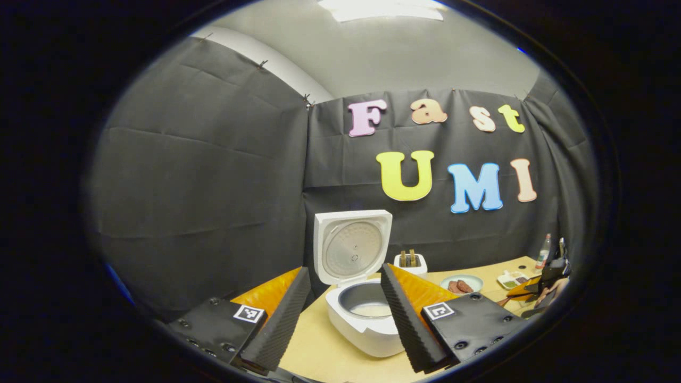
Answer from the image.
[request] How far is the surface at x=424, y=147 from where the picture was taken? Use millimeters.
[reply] 934 millimeters
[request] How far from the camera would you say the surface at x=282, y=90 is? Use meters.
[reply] 1.031 meters
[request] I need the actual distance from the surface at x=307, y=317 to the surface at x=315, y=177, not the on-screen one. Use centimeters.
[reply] 98.5 centimeters
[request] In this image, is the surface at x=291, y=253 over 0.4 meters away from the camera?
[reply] yes
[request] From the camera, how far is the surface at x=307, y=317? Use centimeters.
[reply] 47.2 centimeters
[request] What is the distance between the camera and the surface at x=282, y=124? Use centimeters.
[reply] 105.1 centimeters
